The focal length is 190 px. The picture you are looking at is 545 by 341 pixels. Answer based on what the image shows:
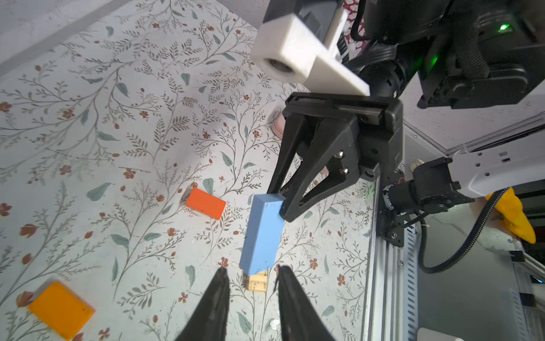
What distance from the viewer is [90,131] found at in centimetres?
30.9

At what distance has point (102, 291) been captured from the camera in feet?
0.813

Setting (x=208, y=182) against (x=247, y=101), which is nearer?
(x=208, y=182)

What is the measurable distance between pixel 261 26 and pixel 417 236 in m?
0.582

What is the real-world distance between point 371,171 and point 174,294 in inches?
11.44

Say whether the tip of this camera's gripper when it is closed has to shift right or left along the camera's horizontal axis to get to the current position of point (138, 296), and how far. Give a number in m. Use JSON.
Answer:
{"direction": "left", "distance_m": 0.158}

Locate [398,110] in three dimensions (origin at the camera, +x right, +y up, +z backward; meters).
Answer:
(0.096, 0.037, -0.129)

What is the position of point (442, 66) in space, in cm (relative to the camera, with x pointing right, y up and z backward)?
(16.1, 8.3, -16.5)

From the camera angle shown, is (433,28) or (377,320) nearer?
(433,28)

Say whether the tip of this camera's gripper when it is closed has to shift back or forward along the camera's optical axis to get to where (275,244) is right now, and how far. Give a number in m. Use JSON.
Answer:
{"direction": "forward", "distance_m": 0.068}

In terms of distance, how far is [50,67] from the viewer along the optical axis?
0.323 meters

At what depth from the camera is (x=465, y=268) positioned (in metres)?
0.492

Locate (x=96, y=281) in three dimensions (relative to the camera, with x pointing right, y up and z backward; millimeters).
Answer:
(-209, -138, -249)

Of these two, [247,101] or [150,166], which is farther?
[247,101]

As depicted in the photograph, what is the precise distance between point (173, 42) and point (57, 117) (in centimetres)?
26.2

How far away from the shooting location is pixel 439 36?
162mm

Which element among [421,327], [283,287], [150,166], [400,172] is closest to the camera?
[283,287]

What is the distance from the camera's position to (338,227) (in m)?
0.402

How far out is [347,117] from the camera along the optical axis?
0.140 m

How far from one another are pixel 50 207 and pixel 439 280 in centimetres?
76.0

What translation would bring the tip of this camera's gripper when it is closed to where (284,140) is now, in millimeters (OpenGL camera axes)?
(26, 74, -77)

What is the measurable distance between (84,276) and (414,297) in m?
0.592

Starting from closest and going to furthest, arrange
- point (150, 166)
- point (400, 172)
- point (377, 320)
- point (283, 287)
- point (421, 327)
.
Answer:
point (283, 287) < point (150, 166) < point (377, 320) < point (421, 327) < point (400, 172)

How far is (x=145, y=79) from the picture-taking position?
1.228 feet

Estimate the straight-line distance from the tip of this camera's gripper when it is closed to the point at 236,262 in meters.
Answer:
0.239

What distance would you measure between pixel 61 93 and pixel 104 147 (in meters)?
0.116

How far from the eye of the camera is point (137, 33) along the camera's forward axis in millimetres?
406
